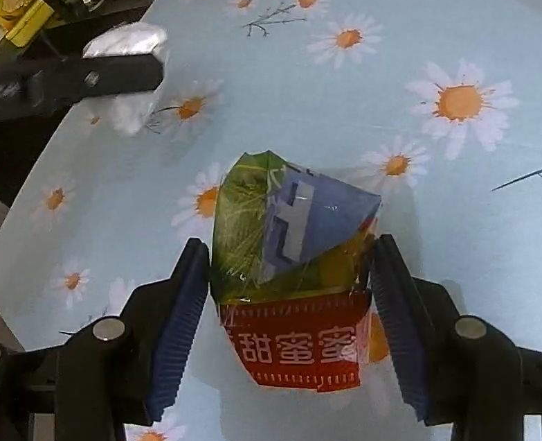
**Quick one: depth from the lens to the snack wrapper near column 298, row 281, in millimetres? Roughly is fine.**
113mm.

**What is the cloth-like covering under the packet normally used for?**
Covering and protecting a table.

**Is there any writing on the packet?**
Yes, there is.

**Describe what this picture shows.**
A black gripper is around a shiny green and red packet above a light blue surface patterned with white daisies.

